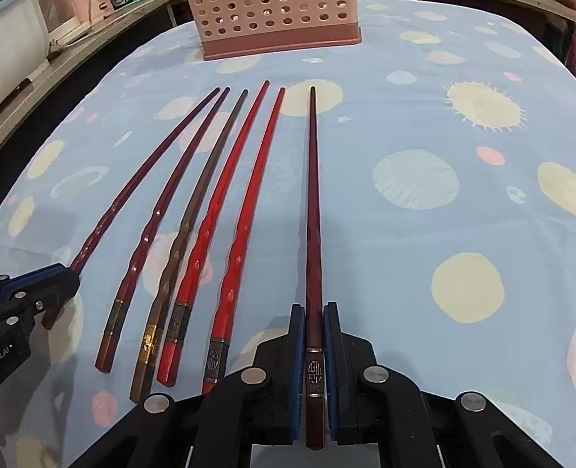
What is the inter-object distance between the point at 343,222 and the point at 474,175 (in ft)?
0.28

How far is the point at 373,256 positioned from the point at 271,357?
7.7cm

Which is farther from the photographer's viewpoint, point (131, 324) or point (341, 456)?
point (131, 324)

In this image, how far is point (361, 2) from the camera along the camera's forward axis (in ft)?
1.30

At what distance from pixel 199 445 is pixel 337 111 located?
21.4cm

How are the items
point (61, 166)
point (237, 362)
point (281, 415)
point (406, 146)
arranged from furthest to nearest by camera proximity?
point (61, 166), point (406, 146), point (237, 362), point (281, 415)

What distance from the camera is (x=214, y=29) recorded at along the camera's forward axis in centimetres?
29.3

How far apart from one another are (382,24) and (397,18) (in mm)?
37

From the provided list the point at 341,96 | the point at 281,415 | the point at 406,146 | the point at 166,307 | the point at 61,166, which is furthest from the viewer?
the point at 61,166

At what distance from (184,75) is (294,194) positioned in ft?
0.79

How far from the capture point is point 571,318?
0.325 ft

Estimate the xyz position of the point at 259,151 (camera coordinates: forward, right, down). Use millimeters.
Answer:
(196, -19, -52)

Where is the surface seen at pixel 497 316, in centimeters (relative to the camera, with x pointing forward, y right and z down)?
(11.2, 9.1, 3.7)

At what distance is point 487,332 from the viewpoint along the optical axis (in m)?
0.11

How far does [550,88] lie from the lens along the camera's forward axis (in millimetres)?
201

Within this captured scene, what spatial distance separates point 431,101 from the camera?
0.668 feet

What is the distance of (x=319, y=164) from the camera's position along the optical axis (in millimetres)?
183

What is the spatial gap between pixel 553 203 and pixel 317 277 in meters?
0.15

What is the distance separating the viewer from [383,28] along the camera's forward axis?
0.31 meters

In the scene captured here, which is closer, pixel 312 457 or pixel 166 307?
pixel 312 457

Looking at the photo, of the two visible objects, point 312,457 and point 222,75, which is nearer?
point 312,457

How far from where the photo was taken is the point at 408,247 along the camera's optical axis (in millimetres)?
141

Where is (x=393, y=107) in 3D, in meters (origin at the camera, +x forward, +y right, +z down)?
(0.204, 0.074, -0.092)
